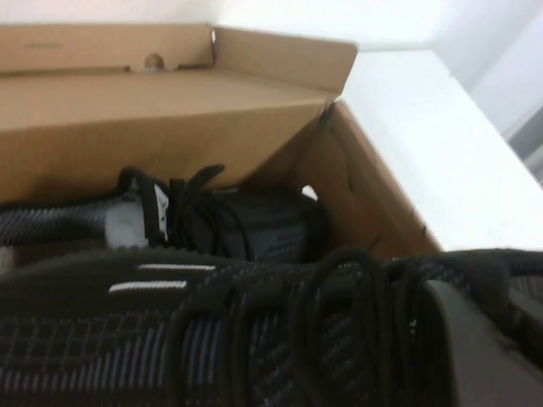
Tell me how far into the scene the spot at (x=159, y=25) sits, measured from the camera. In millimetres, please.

462mm

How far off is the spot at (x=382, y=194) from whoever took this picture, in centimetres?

35.2cm

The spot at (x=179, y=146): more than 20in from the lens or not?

Nope

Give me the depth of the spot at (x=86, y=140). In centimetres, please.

29.4cm

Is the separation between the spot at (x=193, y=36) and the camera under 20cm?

Nope

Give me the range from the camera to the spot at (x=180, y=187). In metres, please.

0.311m

